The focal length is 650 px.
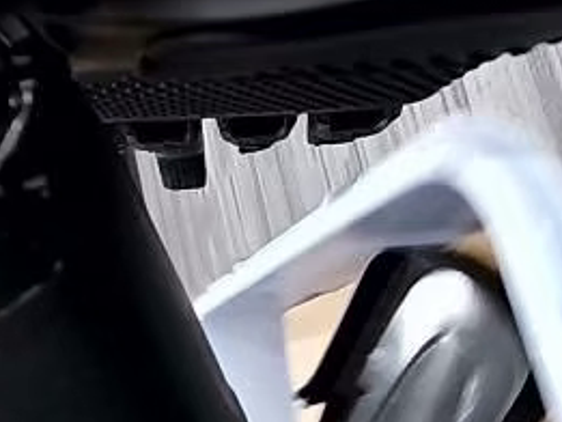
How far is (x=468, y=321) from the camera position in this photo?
35.8 cm

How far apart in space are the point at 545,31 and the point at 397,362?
34.9 centimetres

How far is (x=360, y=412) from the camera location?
42.5 centimetres

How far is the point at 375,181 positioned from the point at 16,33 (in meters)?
0.291

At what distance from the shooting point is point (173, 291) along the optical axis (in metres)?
0.068

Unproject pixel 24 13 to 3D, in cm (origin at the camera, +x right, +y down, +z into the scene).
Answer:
(-2.1, -1.6, 5.3)

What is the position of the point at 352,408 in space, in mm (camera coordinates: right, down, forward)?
(47, 131, 430)

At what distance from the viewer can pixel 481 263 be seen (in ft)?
1.211

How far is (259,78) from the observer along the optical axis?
0.072m

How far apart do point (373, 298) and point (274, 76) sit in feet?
1.164

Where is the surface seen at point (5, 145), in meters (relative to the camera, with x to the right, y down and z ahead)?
(-0.023, -0.006, 0.052)

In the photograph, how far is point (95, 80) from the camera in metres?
0.066

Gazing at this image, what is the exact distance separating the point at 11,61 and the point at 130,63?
12mm

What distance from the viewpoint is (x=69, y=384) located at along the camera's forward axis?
5.7 cm

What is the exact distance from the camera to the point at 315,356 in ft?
1.721

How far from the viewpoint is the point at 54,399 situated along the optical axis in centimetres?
5.6

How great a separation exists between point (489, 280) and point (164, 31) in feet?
1.082
